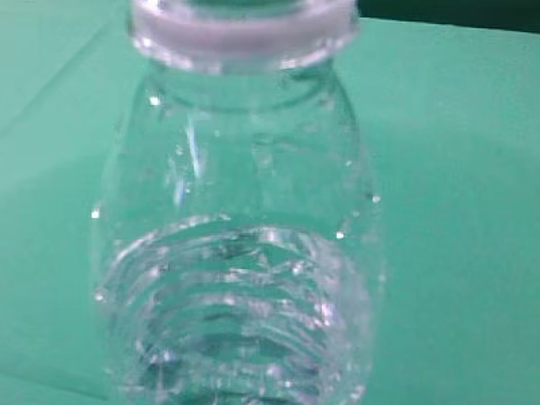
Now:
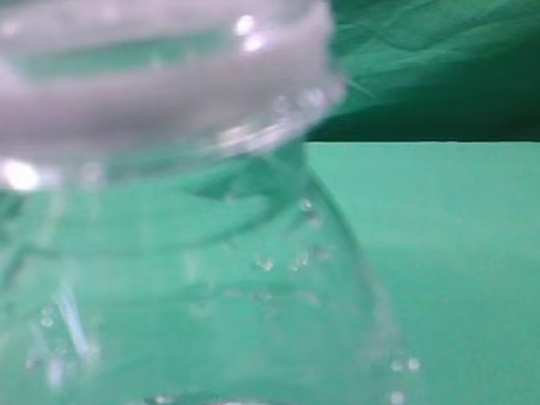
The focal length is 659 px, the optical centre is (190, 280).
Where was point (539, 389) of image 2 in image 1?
[473, 248]
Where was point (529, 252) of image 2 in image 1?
[493, 136]
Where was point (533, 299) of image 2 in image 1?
[487, 177]
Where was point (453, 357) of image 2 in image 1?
[410, 219]
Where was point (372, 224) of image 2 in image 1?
[362, 100]
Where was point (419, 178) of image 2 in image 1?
[412, 60]
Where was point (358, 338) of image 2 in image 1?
[335, 199]
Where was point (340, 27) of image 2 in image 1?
out of view
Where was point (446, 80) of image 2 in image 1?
out of view
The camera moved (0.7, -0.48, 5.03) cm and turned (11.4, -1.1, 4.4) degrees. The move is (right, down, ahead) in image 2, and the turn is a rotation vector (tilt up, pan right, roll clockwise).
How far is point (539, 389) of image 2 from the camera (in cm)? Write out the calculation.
Same point in image 1: (473, 248)
Lens distortion: small
Without the rotation = (473, 248) rotated by (-11.4, 1.1, -4.4) degrees = (492, 357)
Shift in x = 492 - 539 = -47 px
Pixels from centre = 492 - 190 = 302 px
Depth = (focal length * move right - pixels from centre * move ahead) / shift = (659 * 0.7 - 302 * 5.03) / (-47) = (461.3 - 1519.06) / (-47) = -1057.76 / (-47) = 22.5 cm
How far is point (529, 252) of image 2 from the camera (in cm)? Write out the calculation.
Same point in image 1: (493, 136)
Lens distortion: small
Without the rotation = (493, 136) rotated by (-11.4, 1.1, -4.4) degrees = (493, 246)
Shift in x = 493 - 529 = -36 px
Pixels from centre = 493 - 190 = 303 px
Depth = (focal length * move right - pixels from centre * move ahead) / shift = (659 * 0.7 - 303 * 5.03) / (-36) = (461.3 - 1524.09) / (-36) = -1062.79 / (-36) = 29.5 cm
